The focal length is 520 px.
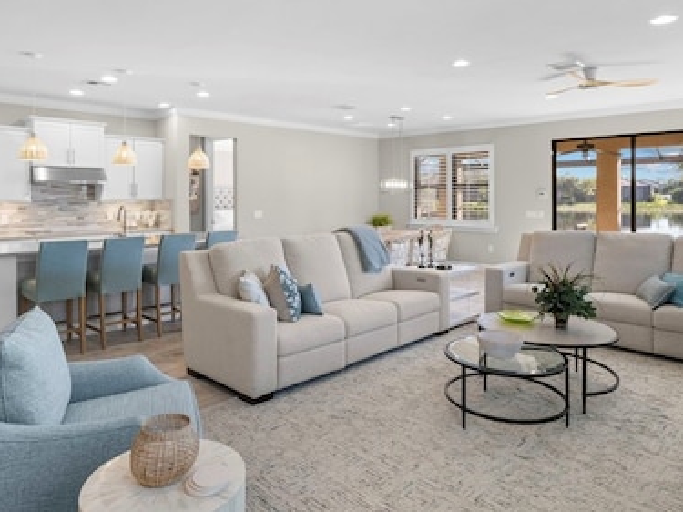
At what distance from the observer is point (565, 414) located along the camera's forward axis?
10.1 ft

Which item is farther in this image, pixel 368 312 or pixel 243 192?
pixel 243 192

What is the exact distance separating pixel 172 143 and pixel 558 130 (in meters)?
6.04

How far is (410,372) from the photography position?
3.95 m

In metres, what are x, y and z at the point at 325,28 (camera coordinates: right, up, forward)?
(-0.12, 1.75, 3.80)

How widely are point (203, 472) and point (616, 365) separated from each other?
11.9 feet

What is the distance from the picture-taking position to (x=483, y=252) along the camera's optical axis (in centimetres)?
936

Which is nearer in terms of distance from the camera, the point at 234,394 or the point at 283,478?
the point at 283,478

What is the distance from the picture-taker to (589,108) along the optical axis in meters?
7.43

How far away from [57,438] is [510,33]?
3.90m

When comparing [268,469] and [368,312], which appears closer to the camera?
[268,469]

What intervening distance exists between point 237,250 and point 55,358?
6.02 ft

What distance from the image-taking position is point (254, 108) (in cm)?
738

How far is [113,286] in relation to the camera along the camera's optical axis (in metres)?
4.74

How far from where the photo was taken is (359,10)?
11.2 ft

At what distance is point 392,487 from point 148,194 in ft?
20.2

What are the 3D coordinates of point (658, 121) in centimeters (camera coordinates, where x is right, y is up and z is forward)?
(451, 193, 716)

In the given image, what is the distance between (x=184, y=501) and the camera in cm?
143

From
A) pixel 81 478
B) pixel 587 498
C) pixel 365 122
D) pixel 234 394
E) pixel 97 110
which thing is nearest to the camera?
pixel 81 478

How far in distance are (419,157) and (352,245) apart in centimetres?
597

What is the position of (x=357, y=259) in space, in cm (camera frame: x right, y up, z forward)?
(15, -2, 473)

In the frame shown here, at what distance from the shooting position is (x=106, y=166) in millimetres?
6967

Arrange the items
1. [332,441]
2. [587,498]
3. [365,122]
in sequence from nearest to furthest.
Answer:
[587,498]
[332,441]
[365,122]
